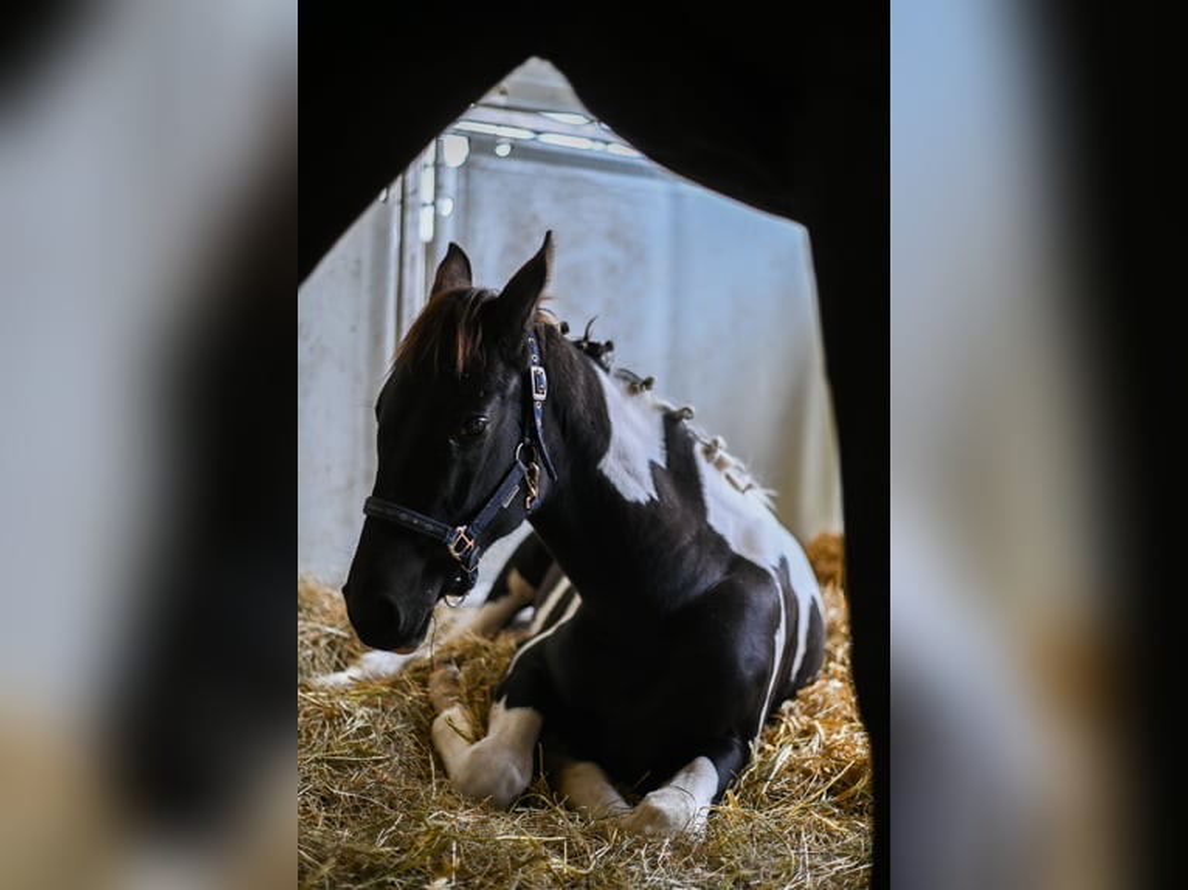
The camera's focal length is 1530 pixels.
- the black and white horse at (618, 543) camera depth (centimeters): 257
